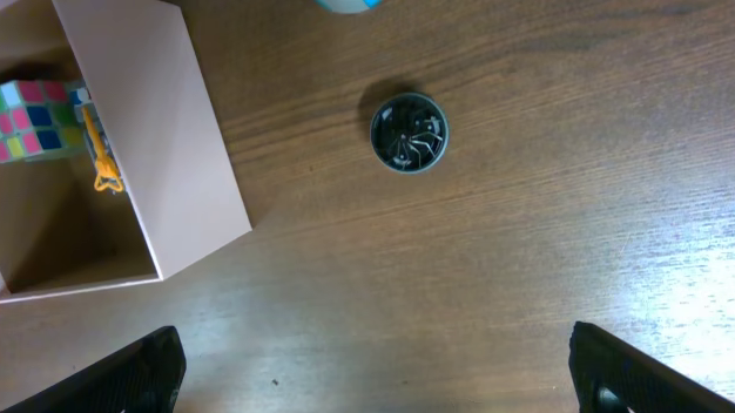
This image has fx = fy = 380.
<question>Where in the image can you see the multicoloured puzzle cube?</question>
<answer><36, 121></answer>
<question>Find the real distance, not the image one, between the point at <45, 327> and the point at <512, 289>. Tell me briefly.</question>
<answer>Around 545 millimeters, point to point.</answer>
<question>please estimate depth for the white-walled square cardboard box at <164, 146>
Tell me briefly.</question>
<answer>Approximately 272 millimeters.</answer>
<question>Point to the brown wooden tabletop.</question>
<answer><499, 268></answer>
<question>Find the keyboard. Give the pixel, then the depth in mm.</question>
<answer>I can't tell, because I don't see any keyboard.</answer>
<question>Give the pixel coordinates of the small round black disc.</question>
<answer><408, 136></answer>
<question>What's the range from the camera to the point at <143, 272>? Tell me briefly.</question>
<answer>Estimated at 263 millimeters.</answer>
